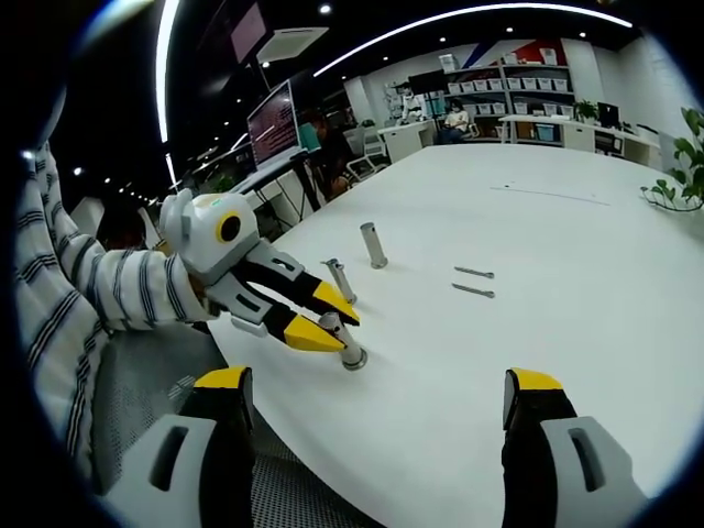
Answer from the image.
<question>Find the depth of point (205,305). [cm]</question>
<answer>approx. 19.9 centimetres</answer>
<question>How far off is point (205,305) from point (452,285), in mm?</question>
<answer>approx. 278 millimetres</answer>
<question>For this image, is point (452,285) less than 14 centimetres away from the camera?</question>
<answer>no</answer>
